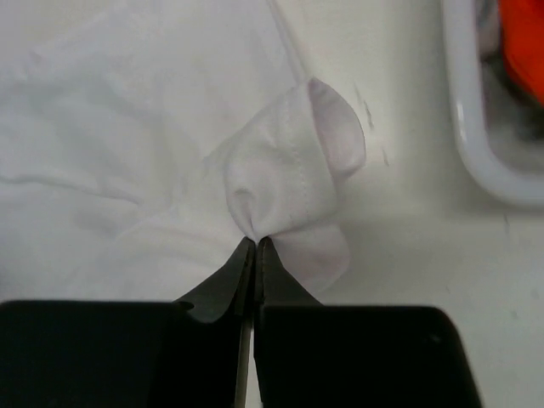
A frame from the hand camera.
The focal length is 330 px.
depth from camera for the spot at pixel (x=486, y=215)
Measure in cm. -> Roughly 25 cm.
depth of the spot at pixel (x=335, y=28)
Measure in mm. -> About 262 mm from the camera.
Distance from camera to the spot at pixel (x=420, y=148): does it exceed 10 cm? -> yes
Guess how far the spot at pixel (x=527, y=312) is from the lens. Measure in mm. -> About 252 mm from the camera.
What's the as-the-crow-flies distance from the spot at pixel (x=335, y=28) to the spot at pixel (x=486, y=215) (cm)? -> roughly 19 cm
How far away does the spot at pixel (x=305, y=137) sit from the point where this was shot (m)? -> Roughly 0.15 m.
